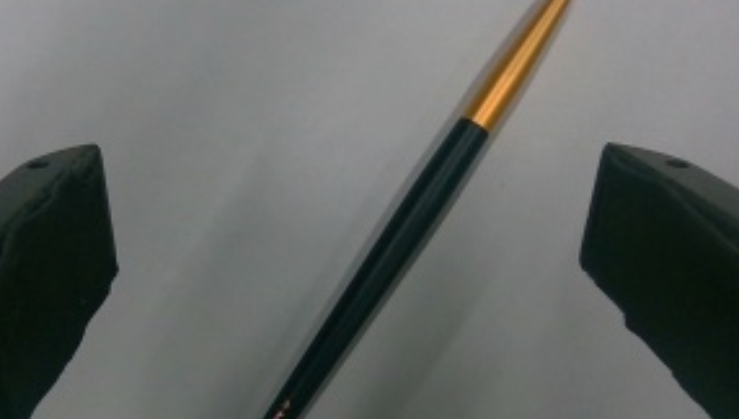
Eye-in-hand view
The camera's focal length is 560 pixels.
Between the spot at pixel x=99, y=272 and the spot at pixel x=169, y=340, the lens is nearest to the spot at pixel x=99, y=272.
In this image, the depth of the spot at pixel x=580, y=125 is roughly 136mm.
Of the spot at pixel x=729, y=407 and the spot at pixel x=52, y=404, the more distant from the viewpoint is the spot at pixel x=52, y=404.
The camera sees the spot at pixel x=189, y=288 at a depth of 130mm.
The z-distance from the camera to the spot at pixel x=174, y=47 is 129mm.
